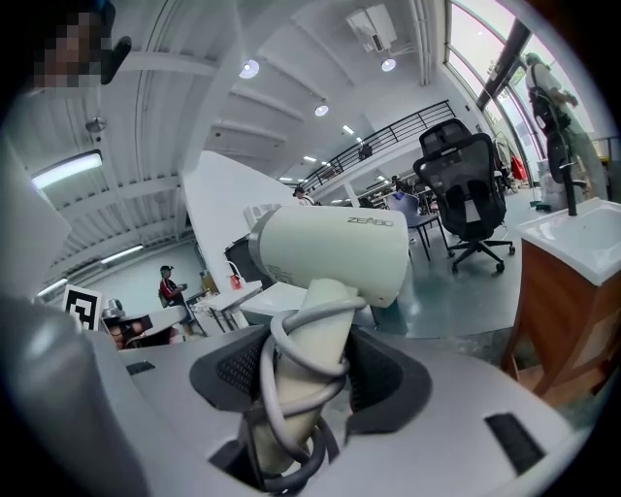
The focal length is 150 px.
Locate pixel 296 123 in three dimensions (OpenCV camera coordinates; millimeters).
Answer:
(-639, -5527, 5171)

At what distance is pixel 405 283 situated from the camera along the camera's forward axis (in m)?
1.187

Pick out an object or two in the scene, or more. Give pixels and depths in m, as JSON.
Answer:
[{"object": "hair dryer", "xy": [331, 250], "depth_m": 0.097}]

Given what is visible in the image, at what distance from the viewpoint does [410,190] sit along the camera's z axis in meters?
2.874

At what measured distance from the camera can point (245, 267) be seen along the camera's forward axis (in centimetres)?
173.5

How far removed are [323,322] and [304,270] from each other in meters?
0.038

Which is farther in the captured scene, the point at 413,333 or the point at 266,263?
the point at 413,333

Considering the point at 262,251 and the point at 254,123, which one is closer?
the point at 262,251

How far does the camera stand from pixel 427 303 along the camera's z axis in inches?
32.82

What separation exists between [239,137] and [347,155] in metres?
4.448

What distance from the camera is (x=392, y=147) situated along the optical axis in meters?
4.317

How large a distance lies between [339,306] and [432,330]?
94.6 centimetres

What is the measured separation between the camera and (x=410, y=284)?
113.4 centimetres

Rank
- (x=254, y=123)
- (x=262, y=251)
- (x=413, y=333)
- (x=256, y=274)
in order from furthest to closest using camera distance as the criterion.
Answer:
(x=254, y=123)
(x=256, y=274)
(x=413, y=333)
(x=262, y=251)

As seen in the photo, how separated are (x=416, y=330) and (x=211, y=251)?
88.44 inches

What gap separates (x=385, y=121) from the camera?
413.7cm

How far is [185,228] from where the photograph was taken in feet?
10.305

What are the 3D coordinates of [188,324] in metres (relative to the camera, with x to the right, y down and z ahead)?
(-2.484, 1.495, 2.275)
